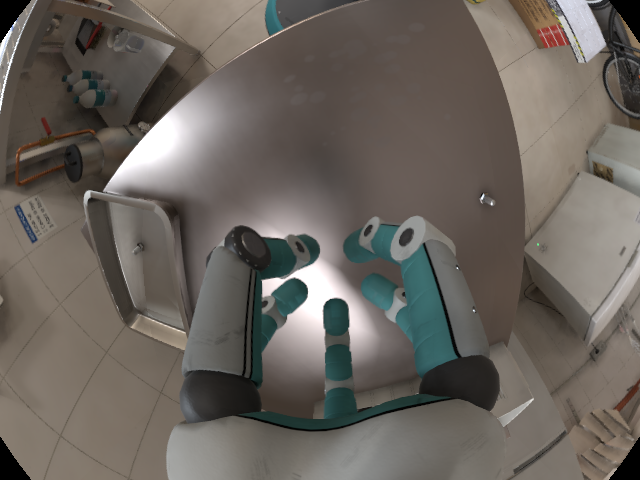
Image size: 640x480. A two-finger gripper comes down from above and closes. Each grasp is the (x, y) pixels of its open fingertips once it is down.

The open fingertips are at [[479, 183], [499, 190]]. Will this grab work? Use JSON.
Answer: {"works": false, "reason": "slips"}

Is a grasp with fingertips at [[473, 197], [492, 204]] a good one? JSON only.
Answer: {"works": true}

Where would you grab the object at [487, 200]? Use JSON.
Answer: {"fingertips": [[478, 218], [491, 175]]}

